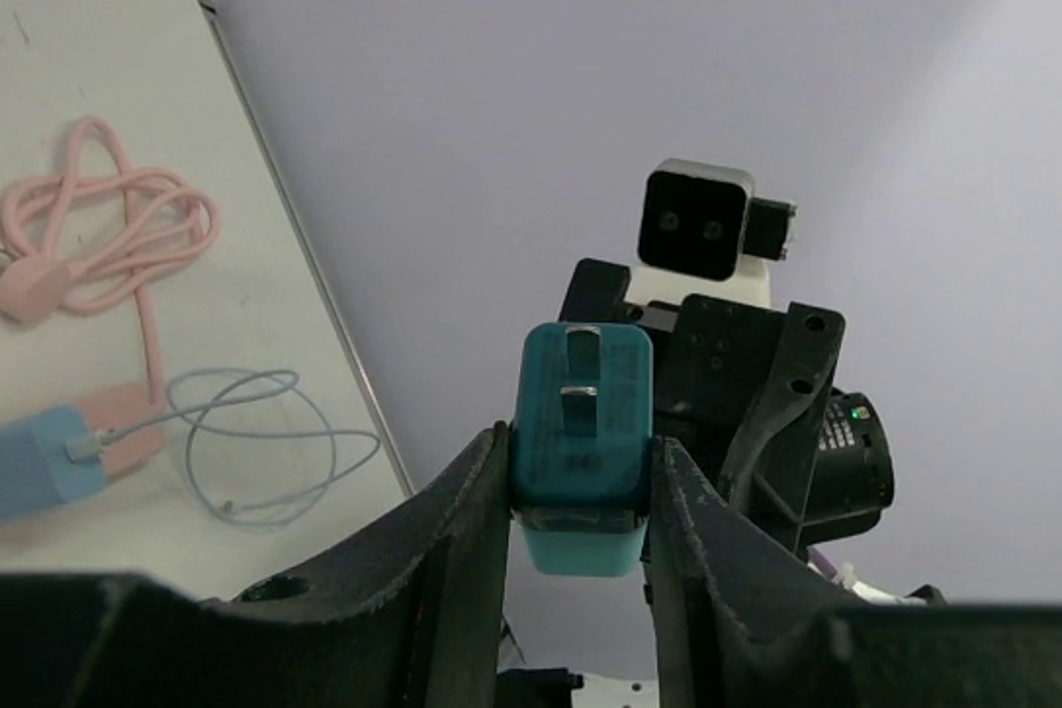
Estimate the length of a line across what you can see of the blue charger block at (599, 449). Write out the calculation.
True size ≈ 2.6 cm
Endpoints: (514, 445), (649, 452)
Size in pixels = √((649 − 514)² + (452 − 445)²) = 135 px
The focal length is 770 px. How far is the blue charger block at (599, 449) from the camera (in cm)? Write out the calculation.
Depth = focal length × true size / size in pixels = 770 × 2.6 / 135 = 14.8 cm
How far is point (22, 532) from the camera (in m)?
0.373
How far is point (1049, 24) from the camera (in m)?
0.726
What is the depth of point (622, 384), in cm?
15.1
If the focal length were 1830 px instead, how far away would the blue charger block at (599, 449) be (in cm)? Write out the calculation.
Depth = focal length × true size / size in pixels = 1830 × 2.6 / 135 = 35.2 cm
